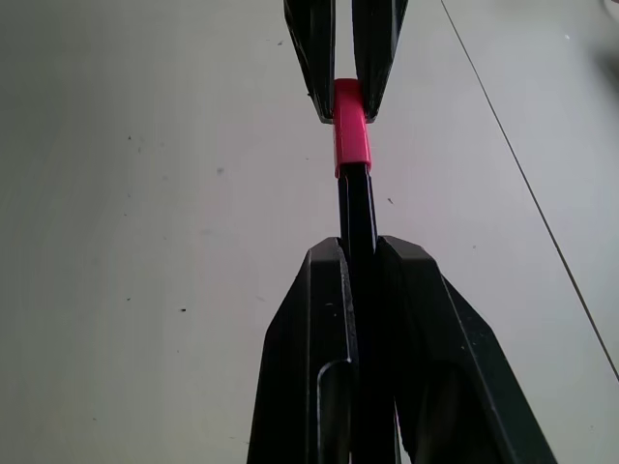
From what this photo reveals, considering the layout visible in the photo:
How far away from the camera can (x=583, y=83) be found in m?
0.359

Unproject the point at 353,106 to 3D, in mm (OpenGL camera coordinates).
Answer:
(14, 36, -109)

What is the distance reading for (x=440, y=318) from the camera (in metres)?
0.062

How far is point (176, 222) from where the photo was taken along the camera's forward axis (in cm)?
20.4

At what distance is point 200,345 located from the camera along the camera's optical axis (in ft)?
0.580

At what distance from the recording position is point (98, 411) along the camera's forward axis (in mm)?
156

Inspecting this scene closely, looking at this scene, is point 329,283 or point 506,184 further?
point 506,184

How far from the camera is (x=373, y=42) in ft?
0.344

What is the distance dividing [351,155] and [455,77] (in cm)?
27.8

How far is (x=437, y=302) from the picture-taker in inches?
2.56

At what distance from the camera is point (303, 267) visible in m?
0.079

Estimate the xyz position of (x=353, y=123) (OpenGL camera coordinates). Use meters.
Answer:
(0.014, 0.030, -0.107)

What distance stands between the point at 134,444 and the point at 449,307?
148mm

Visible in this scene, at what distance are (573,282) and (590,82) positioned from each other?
23.5cm

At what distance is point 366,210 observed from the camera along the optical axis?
0.096m

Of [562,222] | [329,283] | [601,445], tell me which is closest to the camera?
[329,283]

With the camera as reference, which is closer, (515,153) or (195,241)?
(195,241)

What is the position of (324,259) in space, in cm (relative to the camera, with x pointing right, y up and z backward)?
(0.4, -0.6, -7.9)

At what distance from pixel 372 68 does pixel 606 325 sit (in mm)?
235

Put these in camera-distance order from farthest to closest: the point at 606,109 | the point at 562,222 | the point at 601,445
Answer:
1. the point at 606,109
2. the point at 562,222
3. the point at 601,445

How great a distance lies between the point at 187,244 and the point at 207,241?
0.010 meters
